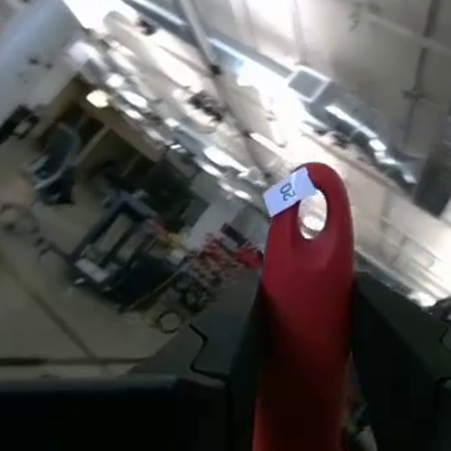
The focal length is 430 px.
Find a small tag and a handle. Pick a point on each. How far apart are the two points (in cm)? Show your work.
Small tag: pixel (296, 189), depth ≈ 10.0 cm
Handle: pixel (307, 272), depth ≈ 9.3 cm
Gap across the image ≈ 1.8 cm
Depth gap = 10.0 − 9.3 = 0.7 cm
Distance = √(gap across the image² + depth gap²) = √(1.8² + 0.7²) = 1.9 cm
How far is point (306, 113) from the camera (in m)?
4.13
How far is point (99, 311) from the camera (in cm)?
373.0
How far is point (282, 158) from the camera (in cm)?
543.0
